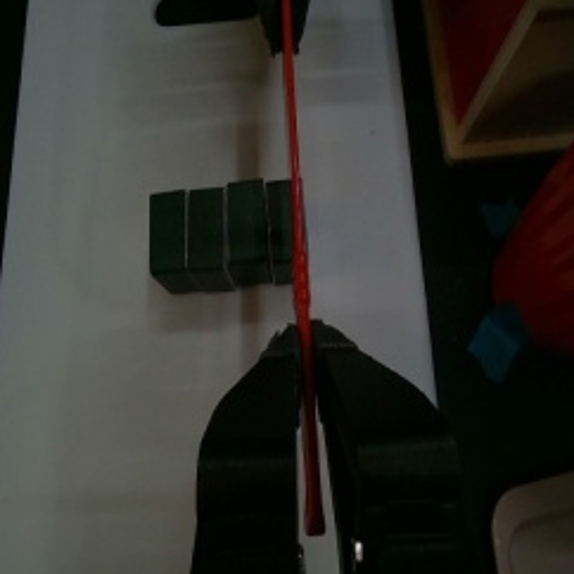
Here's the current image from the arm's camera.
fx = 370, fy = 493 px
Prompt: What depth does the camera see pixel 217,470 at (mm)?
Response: about 71 mm

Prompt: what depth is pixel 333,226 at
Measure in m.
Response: about 0.237 m

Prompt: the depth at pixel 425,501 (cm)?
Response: about 7.0 cm

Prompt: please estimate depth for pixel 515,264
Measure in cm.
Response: about 20.0 cm

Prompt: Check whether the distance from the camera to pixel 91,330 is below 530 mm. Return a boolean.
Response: true

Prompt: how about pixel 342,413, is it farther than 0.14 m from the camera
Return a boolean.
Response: false

